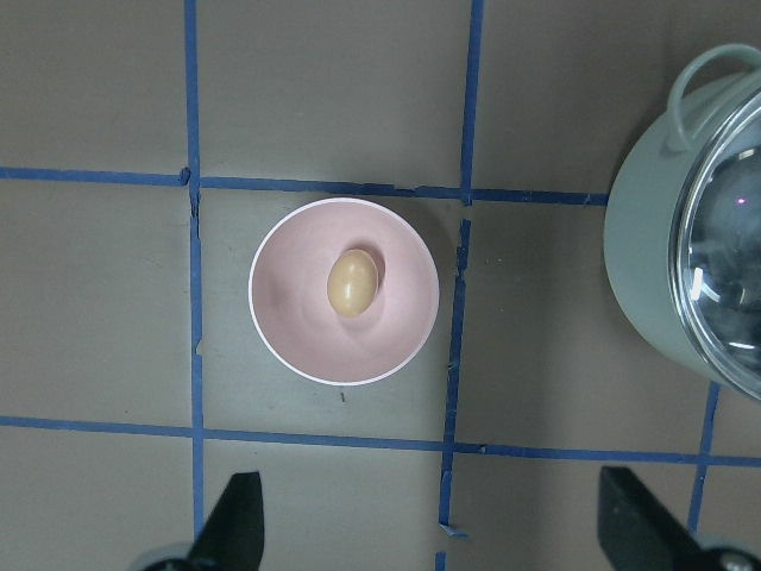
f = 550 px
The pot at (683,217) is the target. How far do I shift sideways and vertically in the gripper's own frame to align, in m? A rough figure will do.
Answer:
0.18 m right / 0.08 m up
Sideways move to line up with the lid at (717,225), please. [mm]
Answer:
254 mm right
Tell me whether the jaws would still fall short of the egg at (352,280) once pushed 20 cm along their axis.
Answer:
yes
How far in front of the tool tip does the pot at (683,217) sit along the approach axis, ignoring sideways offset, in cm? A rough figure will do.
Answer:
20 cm
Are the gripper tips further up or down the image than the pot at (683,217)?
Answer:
down
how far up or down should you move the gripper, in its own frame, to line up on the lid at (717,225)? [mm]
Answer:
77 mm up
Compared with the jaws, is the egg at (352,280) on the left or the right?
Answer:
left
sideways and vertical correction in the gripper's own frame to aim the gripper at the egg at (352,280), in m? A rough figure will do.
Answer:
0.04 m left / 0.03 m up
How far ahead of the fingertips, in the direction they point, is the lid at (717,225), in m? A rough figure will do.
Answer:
0.29 m
